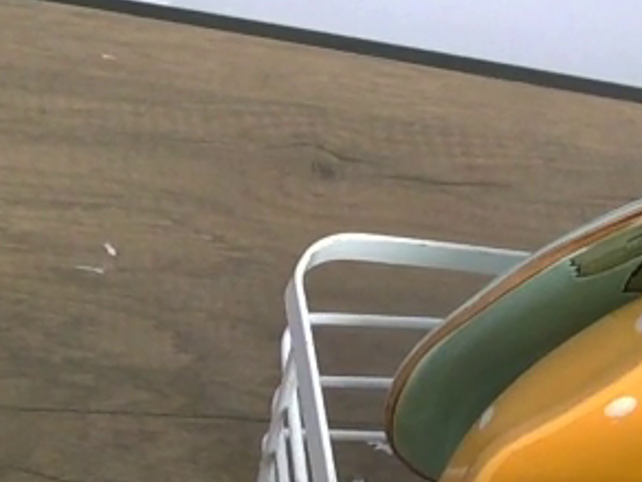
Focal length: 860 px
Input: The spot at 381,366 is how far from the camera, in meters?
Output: 0.364 m.
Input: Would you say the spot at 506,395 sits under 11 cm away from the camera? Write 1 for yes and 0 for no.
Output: 0
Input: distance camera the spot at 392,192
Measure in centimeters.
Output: 43.1 cm.
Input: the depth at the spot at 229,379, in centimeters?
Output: 33.6 cm.
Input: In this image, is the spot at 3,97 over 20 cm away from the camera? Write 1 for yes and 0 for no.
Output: 1
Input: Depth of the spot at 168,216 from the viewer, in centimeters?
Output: 37.6 cm.
